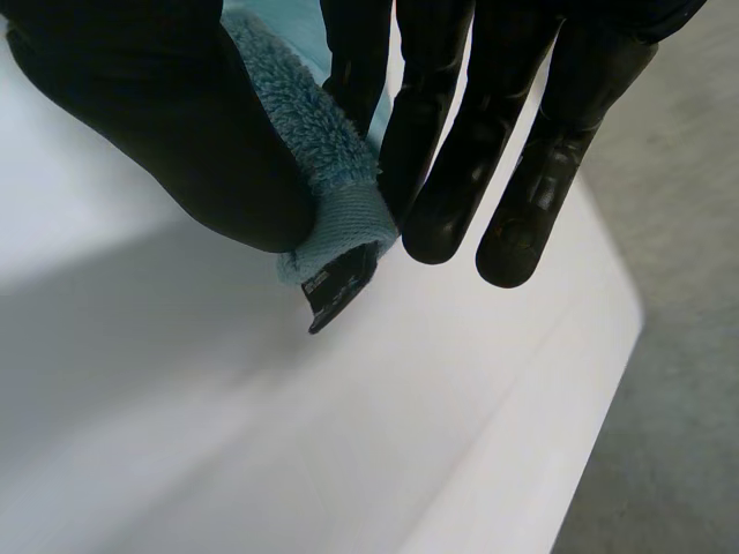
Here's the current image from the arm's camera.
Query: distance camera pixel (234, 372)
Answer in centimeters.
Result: around 23.8 cm
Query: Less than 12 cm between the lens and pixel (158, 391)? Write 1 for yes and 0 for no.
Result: 0
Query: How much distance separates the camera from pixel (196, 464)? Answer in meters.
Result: around 0.215 m
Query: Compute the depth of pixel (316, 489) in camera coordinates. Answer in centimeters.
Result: around 25.2 cm
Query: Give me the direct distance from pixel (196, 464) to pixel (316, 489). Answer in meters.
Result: around 0.071 m
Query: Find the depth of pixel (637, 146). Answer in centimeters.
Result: around 61.6 cm
